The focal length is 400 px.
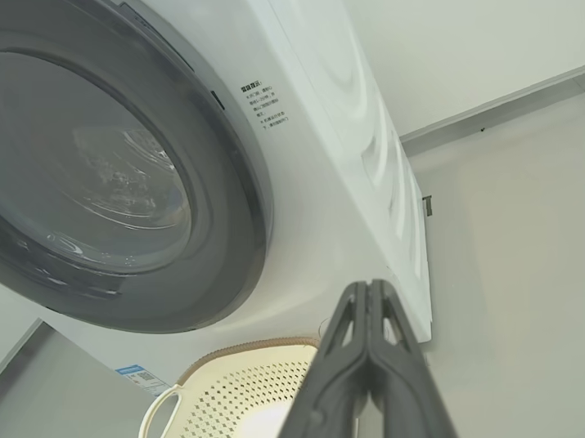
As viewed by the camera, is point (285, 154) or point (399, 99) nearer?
point (285, 154)

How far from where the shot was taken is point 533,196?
29.52 inches

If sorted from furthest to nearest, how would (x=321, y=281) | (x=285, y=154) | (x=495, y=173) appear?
1. (x=495, y=173)
2. (x=321, y=281)
3. (x=285, y=154)

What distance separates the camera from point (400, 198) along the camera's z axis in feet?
2.179

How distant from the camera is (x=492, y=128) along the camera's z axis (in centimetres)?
103.3

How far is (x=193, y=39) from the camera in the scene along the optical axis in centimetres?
39.6

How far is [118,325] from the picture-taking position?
2.091 ft

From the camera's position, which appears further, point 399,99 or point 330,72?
point 399,99

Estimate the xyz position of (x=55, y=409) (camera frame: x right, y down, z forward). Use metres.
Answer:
(-0.610, 0.498, 1.140)

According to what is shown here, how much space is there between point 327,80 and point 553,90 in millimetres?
876

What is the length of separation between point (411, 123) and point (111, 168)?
0.756 m

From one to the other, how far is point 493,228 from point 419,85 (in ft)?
1.457

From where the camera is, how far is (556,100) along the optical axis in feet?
3.213

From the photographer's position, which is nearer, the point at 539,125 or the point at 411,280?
the point at 411,280

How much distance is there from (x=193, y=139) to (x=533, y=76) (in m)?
0.901

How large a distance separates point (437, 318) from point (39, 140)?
61.2 centimetres

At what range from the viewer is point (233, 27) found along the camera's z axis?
1.245ft

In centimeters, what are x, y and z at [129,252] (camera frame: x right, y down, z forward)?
(-22.9, 5.0, 62.9)

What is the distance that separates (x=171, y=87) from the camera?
1.278 feet

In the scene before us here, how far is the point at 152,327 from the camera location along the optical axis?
62.1 cm

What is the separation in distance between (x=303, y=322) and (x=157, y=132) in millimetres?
334

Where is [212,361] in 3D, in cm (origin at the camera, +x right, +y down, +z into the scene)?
(-12.8, 23.1, 67.9)

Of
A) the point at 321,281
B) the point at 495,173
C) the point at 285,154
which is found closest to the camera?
the point at 285,154
